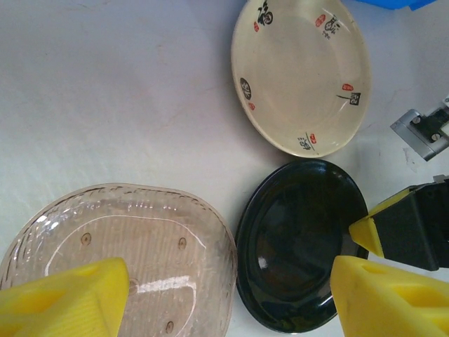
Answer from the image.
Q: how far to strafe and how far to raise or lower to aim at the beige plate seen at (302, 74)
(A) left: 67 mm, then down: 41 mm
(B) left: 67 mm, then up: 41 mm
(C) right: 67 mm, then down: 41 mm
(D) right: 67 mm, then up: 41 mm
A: D
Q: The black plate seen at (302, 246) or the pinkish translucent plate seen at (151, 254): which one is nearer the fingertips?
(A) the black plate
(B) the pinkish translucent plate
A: B
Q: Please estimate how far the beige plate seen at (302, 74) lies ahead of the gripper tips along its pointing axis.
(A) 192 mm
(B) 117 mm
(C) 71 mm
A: A
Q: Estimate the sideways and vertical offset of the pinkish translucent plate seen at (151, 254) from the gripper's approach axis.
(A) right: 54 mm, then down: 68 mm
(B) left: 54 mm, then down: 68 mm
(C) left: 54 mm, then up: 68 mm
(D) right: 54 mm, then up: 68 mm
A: B
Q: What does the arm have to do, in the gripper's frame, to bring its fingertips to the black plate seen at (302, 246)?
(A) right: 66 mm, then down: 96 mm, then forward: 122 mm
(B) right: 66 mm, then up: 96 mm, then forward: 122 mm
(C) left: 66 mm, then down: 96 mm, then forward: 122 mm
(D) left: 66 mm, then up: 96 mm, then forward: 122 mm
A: A
